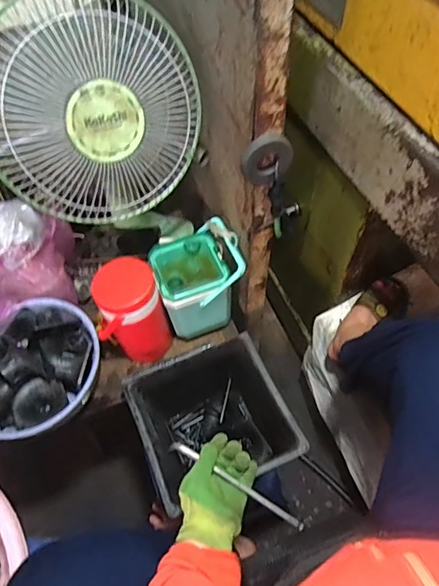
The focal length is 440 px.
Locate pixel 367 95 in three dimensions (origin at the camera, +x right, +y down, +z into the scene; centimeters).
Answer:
(22.3, -29.7, 65.9)

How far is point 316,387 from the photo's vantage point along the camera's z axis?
107.8 cm

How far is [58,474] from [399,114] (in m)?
1.075

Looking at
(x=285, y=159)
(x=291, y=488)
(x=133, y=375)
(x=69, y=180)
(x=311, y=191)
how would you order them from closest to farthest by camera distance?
(x=285, y=159) < (x=69, y=180) < (x=133, y=375) < (x=311, y=191) < (x=291, y=488)

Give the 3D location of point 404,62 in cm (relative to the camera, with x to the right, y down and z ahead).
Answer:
(24.6, -30.5, 58.2)

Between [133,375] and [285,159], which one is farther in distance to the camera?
[133,375]

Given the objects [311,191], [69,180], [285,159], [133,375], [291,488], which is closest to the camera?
[285,159]

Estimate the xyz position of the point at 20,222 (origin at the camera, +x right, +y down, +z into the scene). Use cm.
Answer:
(-35.1, -12.4, 77.3)

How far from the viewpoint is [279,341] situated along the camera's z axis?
138.3 centimetres

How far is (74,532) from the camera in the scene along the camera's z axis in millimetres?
1101

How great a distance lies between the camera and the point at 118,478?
1.156 m

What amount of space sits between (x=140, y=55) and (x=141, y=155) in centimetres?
15.3

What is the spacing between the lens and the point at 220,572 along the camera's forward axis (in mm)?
448

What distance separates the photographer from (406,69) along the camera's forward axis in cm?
58.4

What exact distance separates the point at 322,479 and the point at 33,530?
72.9 cm

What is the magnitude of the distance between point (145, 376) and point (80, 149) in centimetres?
38.5

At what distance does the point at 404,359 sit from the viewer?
55.1 cm

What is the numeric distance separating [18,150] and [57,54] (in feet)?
0.475

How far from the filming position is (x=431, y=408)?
1.763ft

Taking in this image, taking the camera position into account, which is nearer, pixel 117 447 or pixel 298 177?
pixel 298 177

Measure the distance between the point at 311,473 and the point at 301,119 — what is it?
863mm

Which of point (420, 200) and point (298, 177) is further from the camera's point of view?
point (298, 177)

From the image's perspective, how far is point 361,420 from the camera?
92.6 cm
